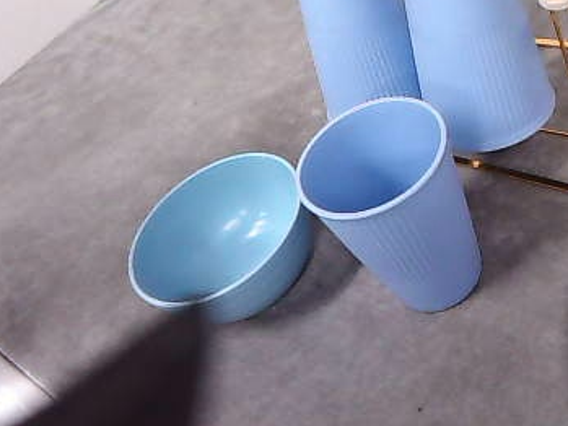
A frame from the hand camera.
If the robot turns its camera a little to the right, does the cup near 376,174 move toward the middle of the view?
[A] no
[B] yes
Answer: B
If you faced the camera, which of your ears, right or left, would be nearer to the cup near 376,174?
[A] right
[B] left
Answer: B
